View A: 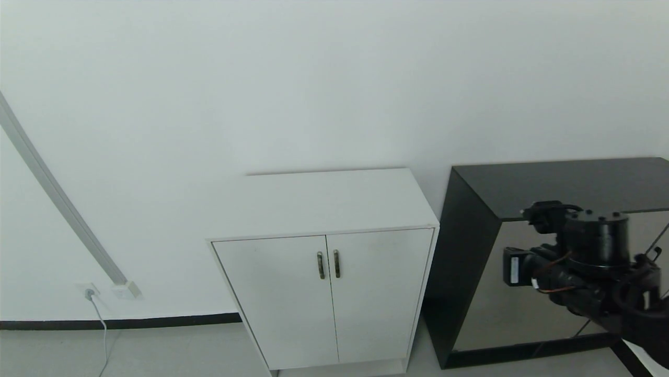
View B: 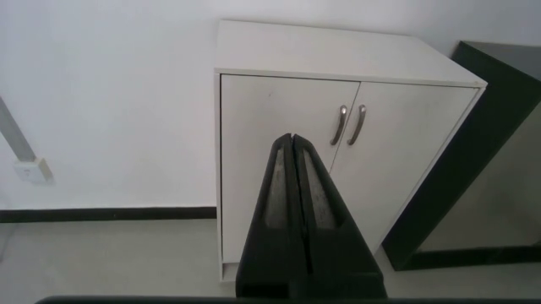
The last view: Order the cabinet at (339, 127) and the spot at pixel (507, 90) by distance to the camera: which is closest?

The cabinet at (339, 127)

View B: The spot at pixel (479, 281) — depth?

1.123 m

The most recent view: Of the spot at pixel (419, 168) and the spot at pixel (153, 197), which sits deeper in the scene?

The spot at pixel (153, 197)

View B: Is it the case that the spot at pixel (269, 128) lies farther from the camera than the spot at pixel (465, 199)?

No

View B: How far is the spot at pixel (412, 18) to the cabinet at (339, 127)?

0.437 m

